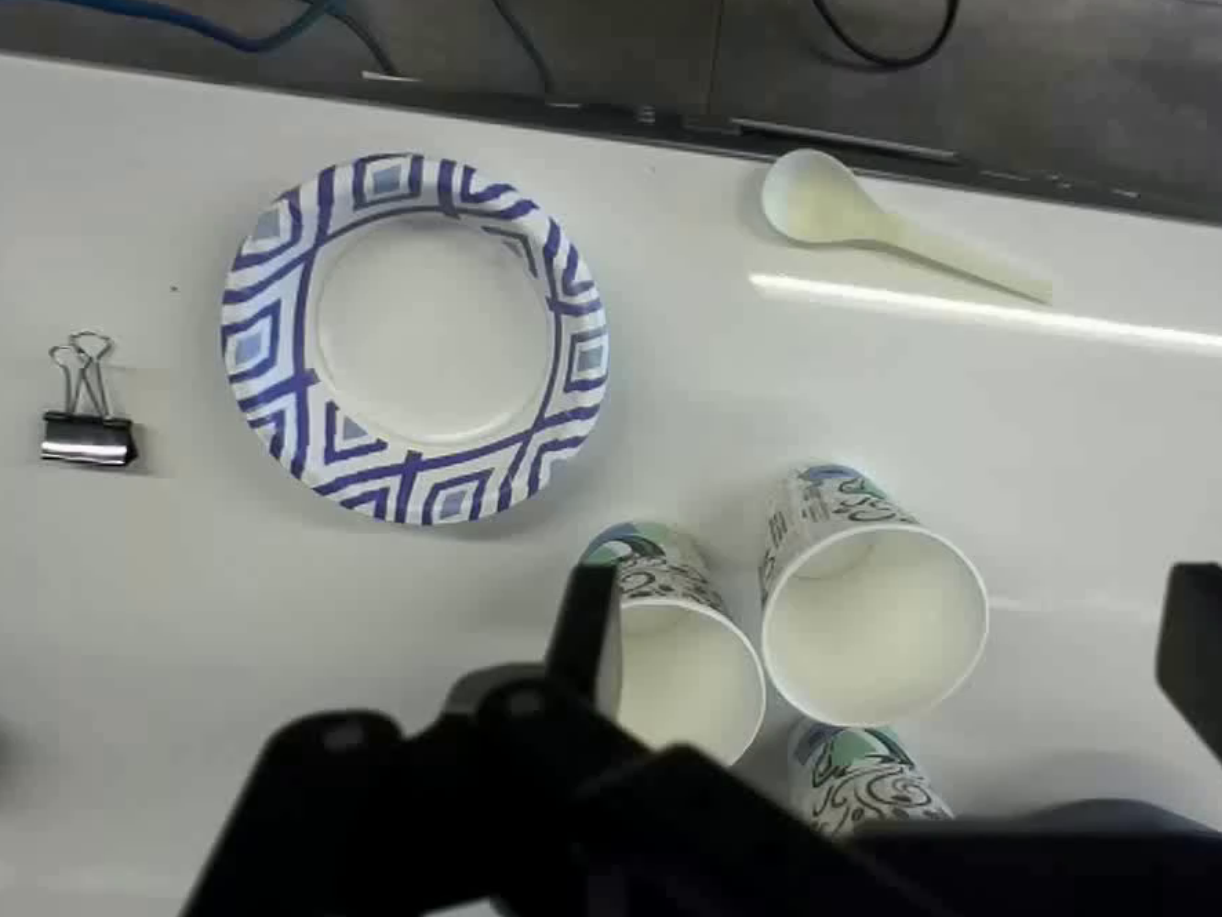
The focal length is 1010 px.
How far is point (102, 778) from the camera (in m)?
0.50
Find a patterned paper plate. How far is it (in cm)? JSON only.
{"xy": [417, 335], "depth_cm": 43.7}
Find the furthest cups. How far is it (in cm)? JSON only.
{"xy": [865, 789], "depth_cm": 44.9}
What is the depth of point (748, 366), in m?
0.46
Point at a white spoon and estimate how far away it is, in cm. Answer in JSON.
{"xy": [879, 219], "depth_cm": 43.8}
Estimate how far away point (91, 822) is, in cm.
50.7
